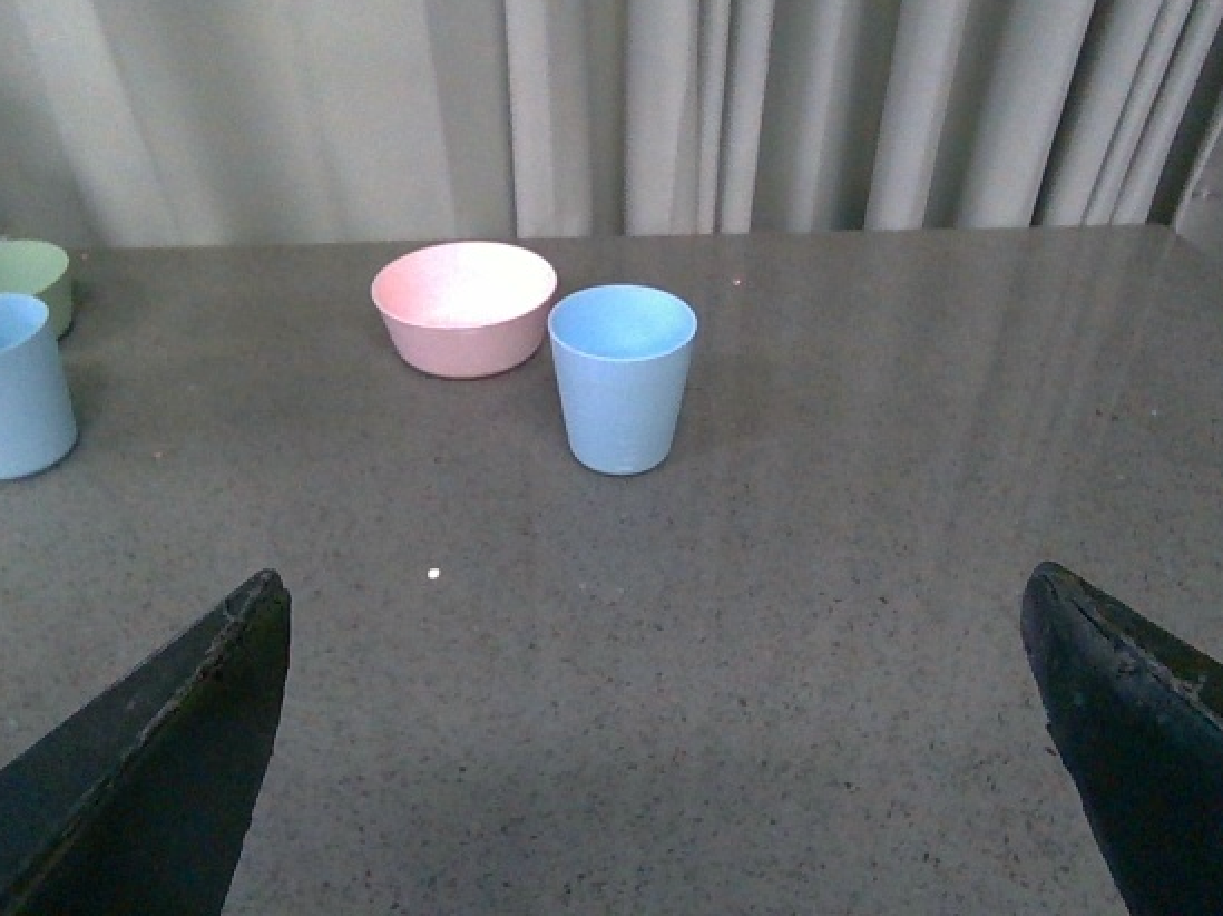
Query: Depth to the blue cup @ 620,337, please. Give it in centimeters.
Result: 50.0 cm
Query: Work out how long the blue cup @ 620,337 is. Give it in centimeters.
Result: 10.3 cm
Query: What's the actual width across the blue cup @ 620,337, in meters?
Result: 0.065 m
